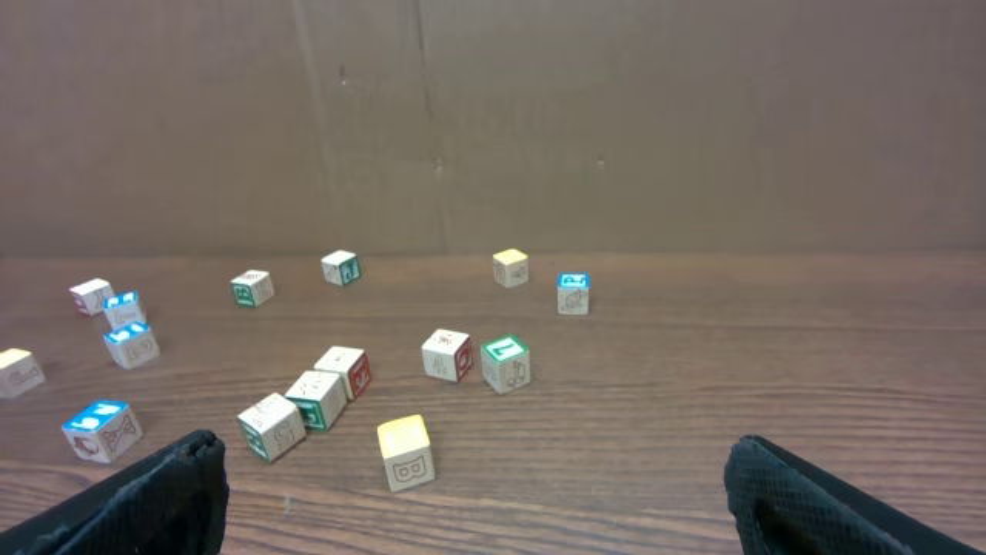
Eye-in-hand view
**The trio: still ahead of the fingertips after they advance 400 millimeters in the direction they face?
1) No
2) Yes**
1) No

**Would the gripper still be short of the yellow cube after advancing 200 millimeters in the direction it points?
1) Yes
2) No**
2) No

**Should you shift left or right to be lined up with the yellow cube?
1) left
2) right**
1) left

